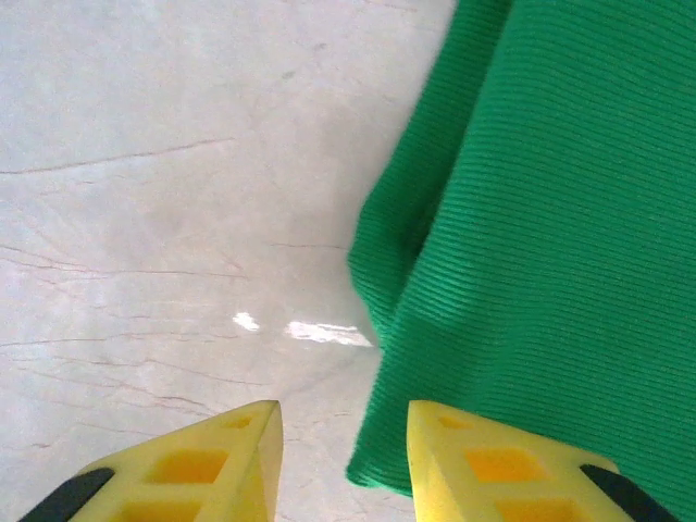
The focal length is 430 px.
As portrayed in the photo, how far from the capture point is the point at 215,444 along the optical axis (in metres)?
0.071

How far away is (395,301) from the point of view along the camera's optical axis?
12.9 centimetres

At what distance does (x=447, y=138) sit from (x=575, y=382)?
8.2cm

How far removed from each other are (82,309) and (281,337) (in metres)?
0.070

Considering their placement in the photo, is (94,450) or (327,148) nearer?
(327,148)

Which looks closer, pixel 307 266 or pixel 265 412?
pixel 265 412

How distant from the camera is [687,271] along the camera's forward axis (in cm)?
12.5

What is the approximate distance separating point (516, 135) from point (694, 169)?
5.4 cm

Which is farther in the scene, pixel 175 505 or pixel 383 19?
pixel 383 19

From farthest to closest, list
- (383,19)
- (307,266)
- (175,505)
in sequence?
(307,266) → (383,19) → (175,505)

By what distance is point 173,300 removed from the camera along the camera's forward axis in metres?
0.145

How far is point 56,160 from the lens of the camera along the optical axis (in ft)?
0.441

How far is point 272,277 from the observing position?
0.461ft

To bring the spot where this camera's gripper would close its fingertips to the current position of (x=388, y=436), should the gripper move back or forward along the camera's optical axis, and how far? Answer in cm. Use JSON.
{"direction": "forward", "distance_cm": 2.1}

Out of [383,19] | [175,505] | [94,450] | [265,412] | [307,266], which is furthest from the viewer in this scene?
[94,450]

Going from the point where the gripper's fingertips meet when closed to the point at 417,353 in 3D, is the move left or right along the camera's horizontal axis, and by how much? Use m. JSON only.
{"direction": "right", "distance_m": 0.020}

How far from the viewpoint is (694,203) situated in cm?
12.1

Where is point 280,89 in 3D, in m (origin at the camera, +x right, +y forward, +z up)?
(-0.018, 0.125, 0.051)

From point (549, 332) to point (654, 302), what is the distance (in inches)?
1.35

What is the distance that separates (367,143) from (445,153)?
2.3 cm

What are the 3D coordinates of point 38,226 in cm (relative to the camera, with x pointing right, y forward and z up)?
(-10.1, 14.0, 1.2)

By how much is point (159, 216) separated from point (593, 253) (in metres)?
0.133

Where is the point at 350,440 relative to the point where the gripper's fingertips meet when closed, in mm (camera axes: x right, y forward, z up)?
(2, 63, -30)

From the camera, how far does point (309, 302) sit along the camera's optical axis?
0.142 metres

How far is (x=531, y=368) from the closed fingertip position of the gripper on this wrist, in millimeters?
63

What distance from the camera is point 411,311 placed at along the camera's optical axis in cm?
11.9

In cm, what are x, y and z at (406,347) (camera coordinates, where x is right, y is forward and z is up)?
(1.8, 11.7, -2.3)
